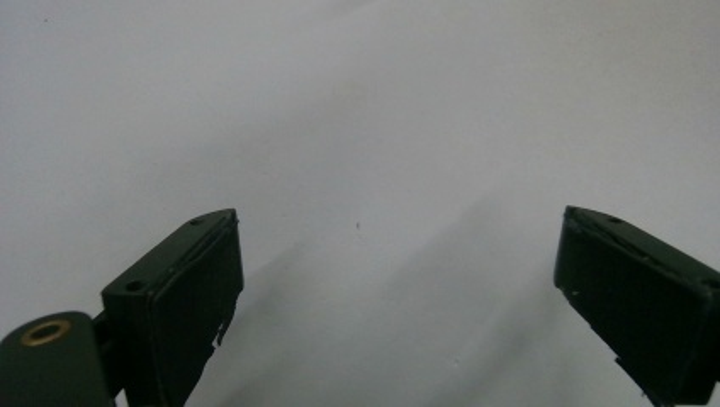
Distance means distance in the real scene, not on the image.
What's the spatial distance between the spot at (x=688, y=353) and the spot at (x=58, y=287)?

6.1 in

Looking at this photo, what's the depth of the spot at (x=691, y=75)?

6.3 in

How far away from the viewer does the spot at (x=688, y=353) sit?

2.4 in

